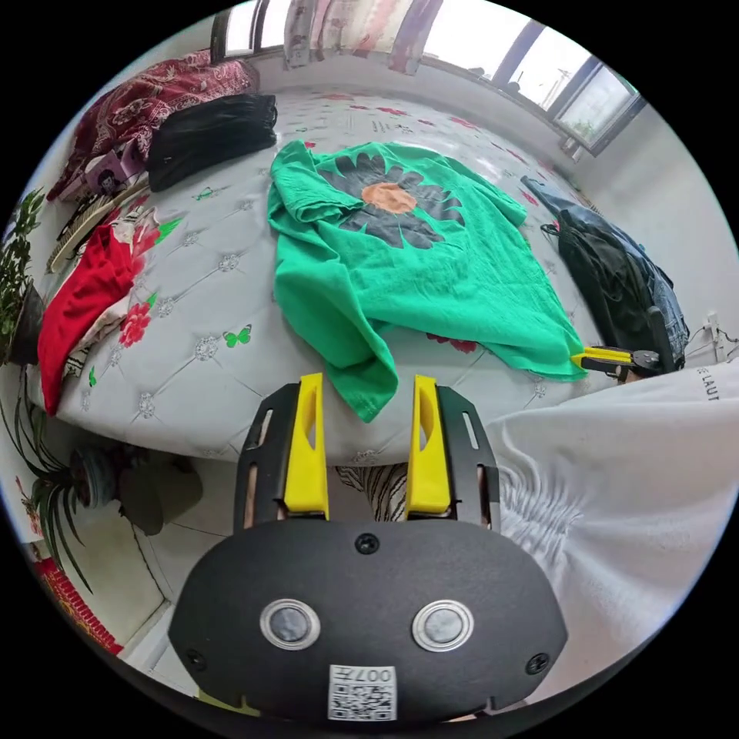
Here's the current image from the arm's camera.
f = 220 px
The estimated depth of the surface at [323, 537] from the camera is 2 in.
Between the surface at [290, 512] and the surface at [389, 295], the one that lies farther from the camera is the surface at [389, 295].
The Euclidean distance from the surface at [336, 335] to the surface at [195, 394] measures 6 in.
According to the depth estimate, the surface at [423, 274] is 9 in from the camera.
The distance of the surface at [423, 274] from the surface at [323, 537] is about 10 in.
